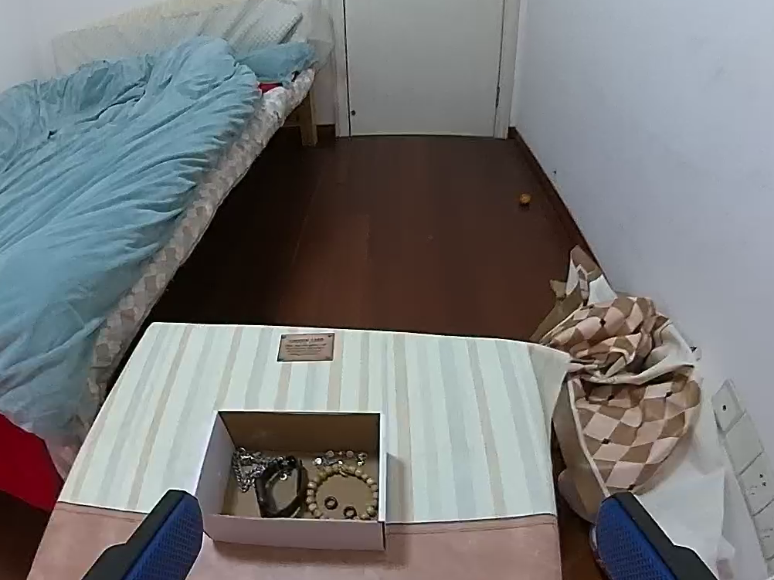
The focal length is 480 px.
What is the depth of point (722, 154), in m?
0.71
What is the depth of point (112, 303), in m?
0.66
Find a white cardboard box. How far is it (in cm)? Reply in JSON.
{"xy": [305, 435], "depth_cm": 49.7}
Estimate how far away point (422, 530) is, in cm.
45.6
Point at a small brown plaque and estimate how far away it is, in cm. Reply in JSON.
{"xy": [296, 347], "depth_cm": 63.4}
